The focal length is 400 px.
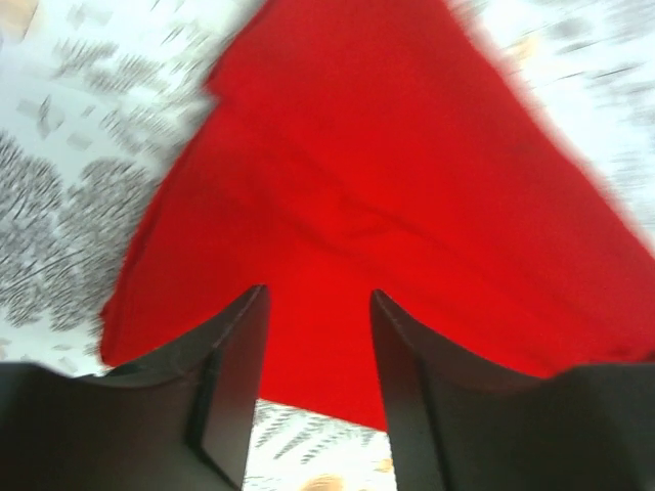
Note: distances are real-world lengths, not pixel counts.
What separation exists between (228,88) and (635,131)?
264 mm

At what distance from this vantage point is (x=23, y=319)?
6.49 inches

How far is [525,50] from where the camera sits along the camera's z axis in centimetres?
20.7

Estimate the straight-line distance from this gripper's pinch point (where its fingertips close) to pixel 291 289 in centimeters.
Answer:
5.8

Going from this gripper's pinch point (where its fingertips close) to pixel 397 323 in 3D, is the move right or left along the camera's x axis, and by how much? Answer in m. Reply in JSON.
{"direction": "right", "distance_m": 0.022}

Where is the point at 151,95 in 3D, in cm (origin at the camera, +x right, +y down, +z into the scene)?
(-6.4, -5.9, 15.3)

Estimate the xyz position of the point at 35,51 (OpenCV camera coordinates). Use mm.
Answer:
(-97, -67, 135)

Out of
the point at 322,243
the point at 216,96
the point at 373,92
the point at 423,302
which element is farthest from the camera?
the point at 423,302

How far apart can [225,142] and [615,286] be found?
0.314 meters

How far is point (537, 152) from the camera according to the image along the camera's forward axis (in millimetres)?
233

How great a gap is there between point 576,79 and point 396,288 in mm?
158

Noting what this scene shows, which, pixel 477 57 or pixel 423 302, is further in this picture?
pixel 423 302

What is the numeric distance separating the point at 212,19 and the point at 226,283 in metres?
0.111

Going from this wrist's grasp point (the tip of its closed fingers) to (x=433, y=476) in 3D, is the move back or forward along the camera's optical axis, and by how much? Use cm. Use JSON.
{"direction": "back", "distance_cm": 7.7}

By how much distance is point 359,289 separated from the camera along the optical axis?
0.727 feet

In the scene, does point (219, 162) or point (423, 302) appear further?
point (423, 302)

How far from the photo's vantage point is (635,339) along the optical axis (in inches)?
13.82

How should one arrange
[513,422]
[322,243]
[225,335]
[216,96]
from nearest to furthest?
1. [513,422]
2. [225,335]
3. [216,96]
4. [322,243]

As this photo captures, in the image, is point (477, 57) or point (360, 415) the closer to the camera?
point (477, 57)

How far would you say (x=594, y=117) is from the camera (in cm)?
24.2

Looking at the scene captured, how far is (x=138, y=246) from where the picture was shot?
0.561 feet

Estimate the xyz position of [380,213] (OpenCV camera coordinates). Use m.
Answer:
(0.031, -0.019, 0.207)

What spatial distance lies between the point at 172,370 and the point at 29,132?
122 mm

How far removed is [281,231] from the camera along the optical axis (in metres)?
0.191

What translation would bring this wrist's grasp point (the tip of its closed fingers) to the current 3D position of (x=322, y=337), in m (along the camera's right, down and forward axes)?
(0.003, 0.031, 0.076)

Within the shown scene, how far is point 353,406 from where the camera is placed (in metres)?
0.255

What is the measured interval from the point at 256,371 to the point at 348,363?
0.120m
